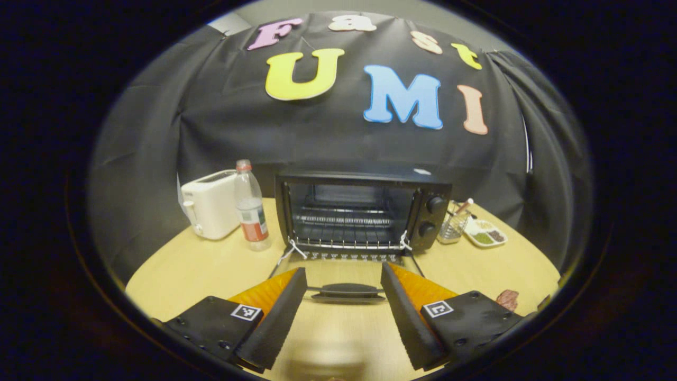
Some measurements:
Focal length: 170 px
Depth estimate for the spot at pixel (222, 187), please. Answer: 38.3 cm
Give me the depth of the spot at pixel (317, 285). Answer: 28.3 cm
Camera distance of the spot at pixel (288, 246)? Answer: 34.3 cm
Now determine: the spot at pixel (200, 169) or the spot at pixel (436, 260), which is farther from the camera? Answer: The spot at pixel (200, 169)
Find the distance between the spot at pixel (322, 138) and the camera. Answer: 62.0 cm
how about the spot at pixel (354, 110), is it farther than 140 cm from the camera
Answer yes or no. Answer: No
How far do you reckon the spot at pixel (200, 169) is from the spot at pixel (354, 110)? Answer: 78.7 cm
